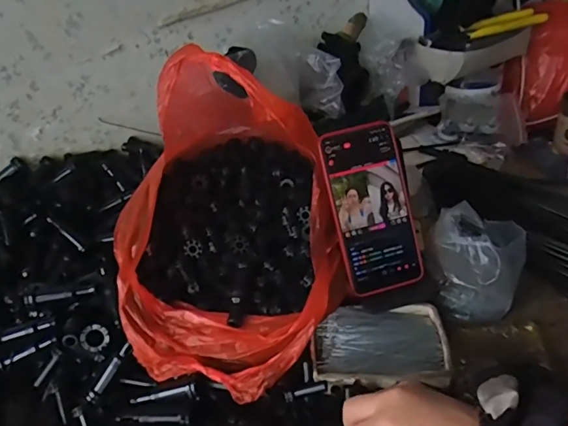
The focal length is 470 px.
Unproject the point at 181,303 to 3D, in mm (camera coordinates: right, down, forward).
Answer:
(-99, 87, 456)

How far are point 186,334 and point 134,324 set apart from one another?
4.6cm

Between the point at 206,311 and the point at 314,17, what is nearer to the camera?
the point at 206,311

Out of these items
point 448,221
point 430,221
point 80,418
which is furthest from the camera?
point 430,221

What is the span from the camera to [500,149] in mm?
725

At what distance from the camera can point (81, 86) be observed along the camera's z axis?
0.636m

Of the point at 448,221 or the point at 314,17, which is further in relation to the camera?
the point at 314,17

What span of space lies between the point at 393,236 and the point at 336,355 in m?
0.130

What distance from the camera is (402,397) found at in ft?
1.120

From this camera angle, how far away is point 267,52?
66.4cm

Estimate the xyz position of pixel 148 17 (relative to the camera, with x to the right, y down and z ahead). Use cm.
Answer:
(-18.2, -26.4, 63.8)

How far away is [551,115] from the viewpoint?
31.44 inches

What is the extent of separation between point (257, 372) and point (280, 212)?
0.163m

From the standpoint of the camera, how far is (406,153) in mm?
758

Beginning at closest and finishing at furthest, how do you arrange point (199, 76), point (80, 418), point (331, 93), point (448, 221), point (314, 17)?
1. point (80, 418)
2. point (199, 76)
3. point (448, 221)
4. point (331, 93)
5. point (314, 17)

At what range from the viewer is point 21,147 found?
63.0cm

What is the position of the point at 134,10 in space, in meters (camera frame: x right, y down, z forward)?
(-0.197, -0.268, 0.625)

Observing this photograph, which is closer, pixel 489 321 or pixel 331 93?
pixel 489 321

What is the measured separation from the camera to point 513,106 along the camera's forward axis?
0.770 metres

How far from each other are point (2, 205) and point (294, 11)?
51.5 centimetres

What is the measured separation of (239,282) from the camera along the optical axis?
46.0 cm

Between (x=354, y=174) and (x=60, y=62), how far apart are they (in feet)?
1.366

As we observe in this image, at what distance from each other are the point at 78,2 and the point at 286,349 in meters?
0.491
